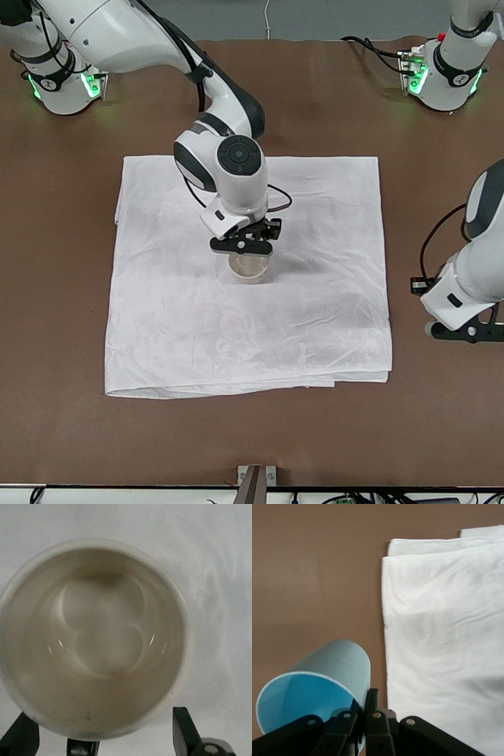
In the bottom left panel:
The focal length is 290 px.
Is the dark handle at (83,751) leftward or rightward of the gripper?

left

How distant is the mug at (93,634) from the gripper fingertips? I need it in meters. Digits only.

0.055

